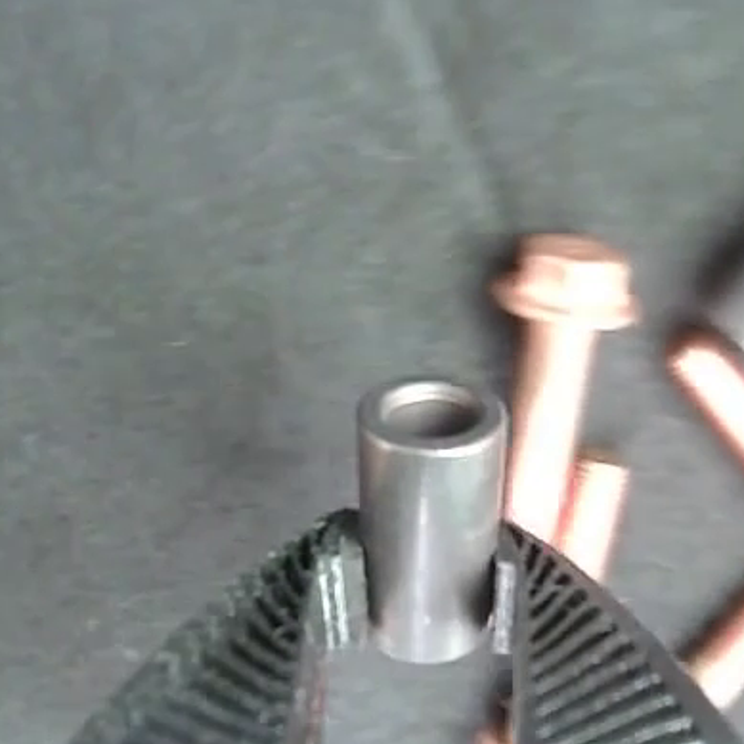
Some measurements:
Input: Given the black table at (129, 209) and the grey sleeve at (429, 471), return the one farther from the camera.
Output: black table
